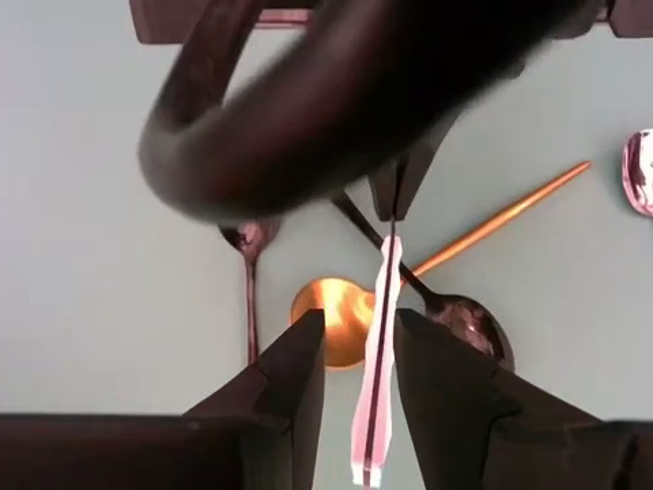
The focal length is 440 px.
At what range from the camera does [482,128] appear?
0.911 ft

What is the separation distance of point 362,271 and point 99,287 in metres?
0.15

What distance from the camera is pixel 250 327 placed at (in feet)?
0.81

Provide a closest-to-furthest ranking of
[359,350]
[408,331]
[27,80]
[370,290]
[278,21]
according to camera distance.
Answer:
1. [408,331]
2. [278,21]
3. [359,350]
4. [370,290]
5. [27,80]

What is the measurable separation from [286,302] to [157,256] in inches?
3.20

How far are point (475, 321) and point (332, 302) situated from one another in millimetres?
78

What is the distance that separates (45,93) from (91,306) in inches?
5.72

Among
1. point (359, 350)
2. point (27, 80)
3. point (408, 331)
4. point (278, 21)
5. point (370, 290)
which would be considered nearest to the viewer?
point (408, 331)

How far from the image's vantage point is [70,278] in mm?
253

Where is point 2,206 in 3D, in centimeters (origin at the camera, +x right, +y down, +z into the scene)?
(-19.8, -2.4, 26.2)

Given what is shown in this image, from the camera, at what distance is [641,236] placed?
0.26 meters

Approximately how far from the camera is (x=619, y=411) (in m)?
0.24

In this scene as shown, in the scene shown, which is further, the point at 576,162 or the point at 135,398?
the point at 576,162

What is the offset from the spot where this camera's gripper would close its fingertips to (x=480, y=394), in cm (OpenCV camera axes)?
(1.5, 0.2, -4.5)

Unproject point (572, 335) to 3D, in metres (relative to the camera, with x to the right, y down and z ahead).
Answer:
(0.138, 0.051, 0.249)

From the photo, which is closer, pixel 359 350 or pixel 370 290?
pixel 359 350

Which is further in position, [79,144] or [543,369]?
[79,144]

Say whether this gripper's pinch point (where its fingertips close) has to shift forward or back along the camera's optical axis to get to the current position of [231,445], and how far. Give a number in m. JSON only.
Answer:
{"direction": "back", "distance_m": 0.075}

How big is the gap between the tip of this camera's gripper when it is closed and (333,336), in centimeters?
11.9

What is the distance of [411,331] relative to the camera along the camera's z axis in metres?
0.09

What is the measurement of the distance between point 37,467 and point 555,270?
0.893 feet

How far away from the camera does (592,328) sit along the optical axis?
0.821 ft

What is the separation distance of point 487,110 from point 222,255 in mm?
188

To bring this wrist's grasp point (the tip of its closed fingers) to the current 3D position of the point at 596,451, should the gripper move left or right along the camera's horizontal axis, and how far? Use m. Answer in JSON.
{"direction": "right", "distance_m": 0.017}

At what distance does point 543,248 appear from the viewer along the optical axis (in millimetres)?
260

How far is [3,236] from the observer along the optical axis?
0.26 meters

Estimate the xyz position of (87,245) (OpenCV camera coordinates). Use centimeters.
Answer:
(-14.2, 0.0, 25.7)
